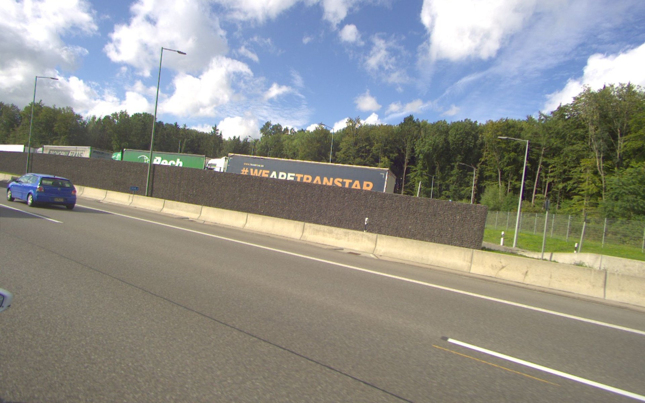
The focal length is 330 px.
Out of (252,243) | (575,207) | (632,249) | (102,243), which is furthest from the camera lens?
(575,207)

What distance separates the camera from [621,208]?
34.4m

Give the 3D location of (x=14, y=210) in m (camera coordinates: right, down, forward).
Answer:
(-11.41, 0.01, 12.22)

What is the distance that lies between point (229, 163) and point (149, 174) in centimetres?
664

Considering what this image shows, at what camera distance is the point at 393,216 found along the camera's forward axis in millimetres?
19443

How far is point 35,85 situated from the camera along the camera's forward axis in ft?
133

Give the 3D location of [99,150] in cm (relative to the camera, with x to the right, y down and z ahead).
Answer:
(-2789, -719, 4116)

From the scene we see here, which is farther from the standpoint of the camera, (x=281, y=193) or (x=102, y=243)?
(x=281, y=193)

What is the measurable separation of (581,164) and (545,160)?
1497 centimetres

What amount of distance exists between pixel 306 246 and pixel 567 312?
8505 millimetres

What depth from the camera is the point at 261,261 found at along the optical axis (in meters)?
8.60

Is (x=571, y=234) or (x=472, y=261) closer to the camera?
(x=472, y=261)

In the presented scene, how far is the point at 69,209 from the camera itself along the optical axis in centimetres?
1554

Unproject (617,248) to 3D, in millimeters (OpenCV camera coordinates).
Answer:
(24834, 3106, 28033)

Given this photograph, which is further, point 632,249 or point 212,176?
point 632,249

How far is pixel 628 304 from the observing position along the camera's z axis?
8.90 meters

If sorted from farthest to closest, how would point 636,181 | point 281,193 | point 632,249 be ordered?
point 636,181
point 632,249
point 281,193

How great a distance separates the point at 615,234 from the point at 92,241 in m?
42.5

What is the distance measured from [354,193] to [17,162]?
4831 centimetres

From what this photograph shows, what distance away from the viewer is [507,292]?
8.77 m

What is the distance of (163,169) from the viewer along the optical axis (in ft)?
88.6

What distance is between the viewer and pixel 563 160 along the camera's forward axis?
67.3 m

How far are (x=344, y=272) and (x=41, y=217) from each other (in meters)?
10.7
